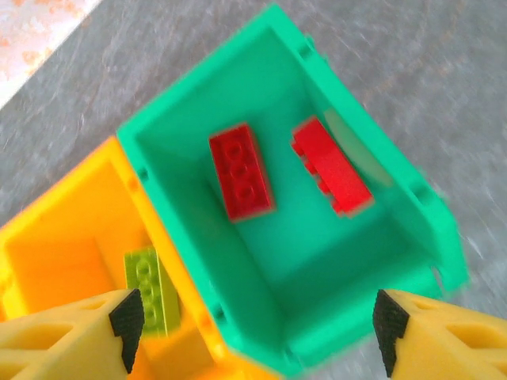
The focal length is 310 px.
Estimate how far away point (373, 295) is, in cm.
16.9
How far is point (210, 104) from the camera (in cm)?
19.4
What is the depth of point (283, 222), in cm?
22.8
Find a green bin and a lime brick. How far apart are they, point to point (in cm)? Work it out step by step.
Green bin: pixel (317, 253), depth ~ 21.9 cm
Lime brick: pixel (150, 289), depth ~ 23.3 cm
Gap across the image ~ 12.7 cm
Depth gap = 23.3 - 21.9 = 1.4 cm
Total distance = sqrt(gap across the image**2 + depth gap**2) = sqrt(12.7**2 + 1.4**2) = 12.8 cm
